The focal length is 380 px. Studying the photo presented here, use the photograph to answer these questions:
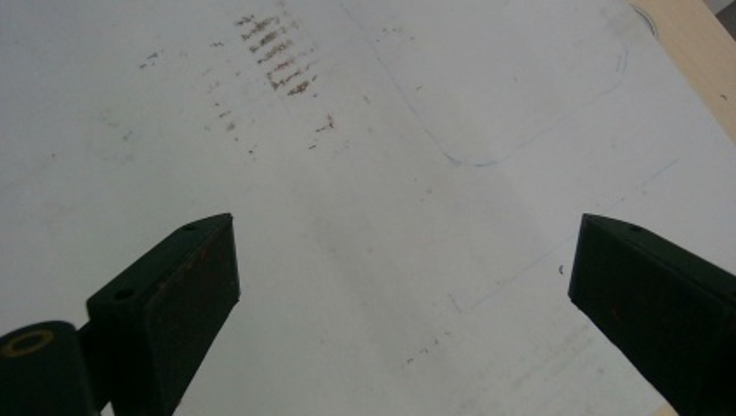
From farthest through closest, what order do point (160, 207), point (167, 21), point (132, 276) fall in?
point (167, 21) > point (160, 207) > point (132, 276)

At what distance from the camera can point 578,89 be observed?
11.17 inches

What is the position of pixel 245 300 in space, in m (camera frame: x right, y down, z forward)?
(-0.077, 0.059, 0.239)

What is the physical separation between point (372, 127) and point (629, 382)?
0.242 meters

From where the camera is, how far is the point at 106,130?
0.251 metres

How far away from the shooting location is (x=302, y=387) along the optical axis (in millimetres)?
233

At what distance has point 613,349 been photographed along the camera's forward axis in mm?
251

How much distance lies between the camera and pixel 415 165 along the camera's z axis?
0.863ft

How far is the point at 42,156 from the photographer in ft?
0.803

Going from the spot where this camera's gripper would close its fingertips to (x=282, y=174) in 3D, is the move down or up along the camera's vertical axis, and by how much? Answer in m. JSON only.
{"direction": "up", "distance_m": 0.029}

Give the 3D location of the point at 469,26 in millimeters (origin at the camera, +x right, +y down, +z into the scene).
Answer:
(78, -138, 286)

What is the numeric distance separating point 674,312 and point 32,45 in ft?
1.200

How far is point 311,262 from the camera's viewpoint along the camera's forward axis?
0.246m

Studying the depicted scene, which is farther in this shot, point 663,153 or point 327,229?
point 663,153

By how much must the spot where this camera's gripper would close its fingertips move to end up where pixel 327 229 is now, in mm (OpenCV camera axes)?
(-35, 8, 138)

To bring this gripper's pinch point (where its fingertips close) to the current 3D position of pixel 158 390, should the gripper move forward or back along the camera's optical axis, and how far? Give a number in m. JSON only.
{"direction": "back", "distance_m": 0.049}

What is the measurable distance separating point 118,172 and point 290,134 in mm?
115

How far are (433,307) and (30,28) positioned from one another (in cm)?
33.4

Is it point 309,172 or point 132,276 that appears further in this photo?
point 309,172

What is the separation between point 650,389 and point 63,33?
465 mm

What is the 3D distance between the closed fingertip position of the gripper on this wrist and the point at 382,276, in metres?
0.141

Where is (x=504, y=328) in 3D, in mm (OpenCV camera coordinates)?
(90, 80, 248)

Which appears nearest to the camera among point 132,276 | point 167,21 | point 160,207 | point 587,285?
point 132,276

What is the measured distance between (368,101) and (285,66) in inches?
2.53

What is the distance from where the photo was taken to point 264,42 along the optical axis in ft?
0.885

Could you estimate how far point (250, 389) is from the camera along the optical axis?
23.0cm

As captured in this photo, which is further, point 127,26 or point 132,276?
point 127,26
